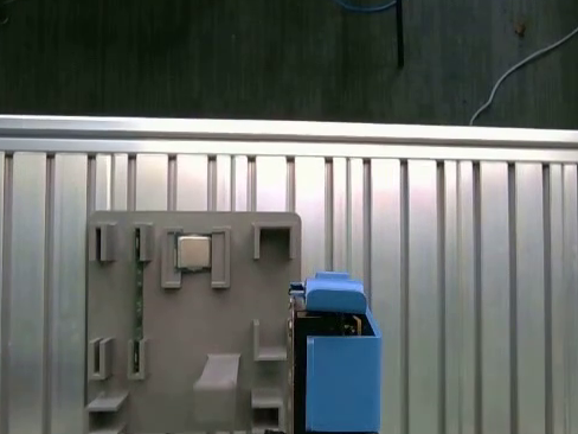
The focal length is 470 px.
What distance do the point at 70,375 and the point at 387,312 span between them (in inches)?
12.59

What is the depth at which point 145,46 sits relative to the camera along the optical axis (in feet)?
4.337

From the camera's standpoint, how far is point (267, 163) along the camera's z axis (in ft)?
1.574

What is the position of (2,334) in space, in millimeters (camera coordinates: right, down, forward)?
(-275, 113, 445)

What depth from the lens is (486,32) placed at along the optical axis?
1.401 meters

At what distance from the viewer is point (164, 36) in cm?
132.9

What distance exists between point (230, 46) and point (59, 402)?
1.108m

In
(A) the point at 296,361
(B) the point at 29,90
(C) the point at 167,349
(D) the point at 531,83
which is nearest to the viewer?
(A) the point at 296,361

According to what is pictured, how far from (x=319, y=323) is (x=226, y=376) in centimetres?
25.8

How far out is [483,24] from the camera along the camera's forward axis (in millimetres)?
1404

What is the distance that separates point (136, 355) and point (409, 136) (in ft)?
1.137

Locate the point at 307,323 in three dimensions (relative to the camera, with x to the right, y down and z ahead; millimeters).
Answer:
(5, 28, 124)

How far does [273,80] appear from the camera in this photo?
133.4 cm

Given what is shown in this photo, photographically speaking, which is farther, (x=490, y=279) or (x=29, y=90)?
(x=29, y=90)

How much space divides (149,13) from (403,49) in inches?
28.34

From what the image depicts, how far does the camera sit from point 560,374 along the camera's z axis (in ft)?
1.566

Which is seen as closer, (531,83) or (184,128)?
(184,128)

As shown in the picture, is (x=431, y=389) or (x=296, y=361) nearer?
(x=296, y=361)

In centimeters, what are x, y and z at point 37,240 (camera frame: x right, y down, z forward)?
(-24.4, 2.3, 45.6)

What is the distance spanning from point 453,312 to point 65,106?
1.189 metres

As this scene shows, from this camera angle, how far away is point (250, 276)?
0.459 m

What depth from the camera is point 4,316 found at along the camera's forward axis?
44.7cm

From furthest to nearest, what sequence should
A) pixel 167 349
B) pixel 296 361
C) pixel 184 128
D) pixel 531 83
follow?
pixel 531 83, pixel 184 128, pixel 167 349, pixel 296 361
